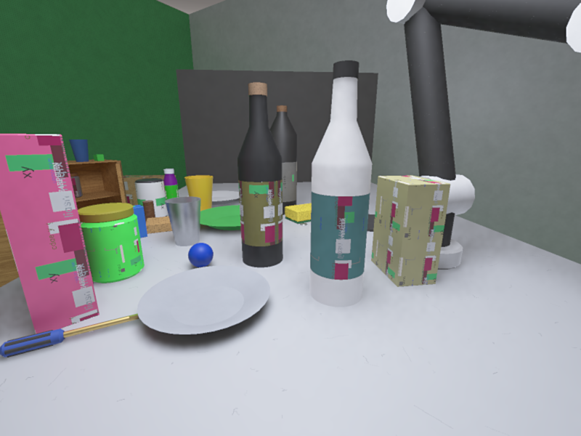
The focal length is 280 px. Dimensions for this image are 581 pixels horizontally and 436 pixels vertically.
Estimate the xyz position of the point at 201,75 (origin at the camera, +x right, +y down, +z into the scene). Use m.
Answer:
(-0.427, -0.686, 1.332)

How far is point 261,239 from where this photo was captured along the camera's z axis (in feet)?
1.549

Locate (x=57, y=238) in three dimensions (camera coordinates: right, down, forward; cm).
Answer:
(-26.0, 2.3, 31.0)

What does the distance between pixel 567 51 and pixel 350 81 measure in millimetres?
2513

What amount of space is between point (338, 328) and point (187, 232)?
1.249 feet

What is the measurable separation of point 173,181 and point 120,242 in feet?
1.735

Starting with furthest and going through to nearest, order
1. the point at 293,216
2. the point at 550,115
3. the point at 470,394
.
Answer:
the point at 550,115 → the point at 293,216 → the point at 470,394

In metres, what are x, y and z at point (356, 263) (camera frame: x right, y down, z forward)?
(0.086, 0.059, 0.360)

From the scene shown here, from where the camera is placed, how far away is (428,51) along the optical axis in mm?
459

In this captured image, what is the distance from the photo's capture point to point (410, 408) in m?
0.230

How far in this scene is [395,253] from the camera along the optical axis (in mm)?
422

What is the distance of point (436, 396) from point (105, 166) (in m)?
1.672

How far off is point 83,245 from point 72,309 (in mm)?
78

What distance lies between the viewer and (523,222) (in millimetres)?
2164

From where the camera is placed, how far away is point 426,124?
467 millimetres

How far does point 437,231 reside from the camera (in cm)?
40.4

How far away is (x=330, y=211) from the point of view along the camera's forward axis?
1.114ft

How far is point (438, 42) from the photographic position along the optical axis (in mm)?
460

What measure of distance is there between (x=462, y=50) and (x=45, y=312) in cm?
279.7

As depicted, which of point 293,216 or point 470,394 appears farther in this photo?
point 293,216

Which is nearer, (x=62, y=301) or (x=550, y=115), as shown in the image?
(x=62, y=301)

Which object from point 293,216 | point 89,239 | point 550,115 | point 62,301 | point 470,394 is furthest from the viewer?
point 550,115

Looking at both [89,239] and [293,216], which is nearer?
[89,239]
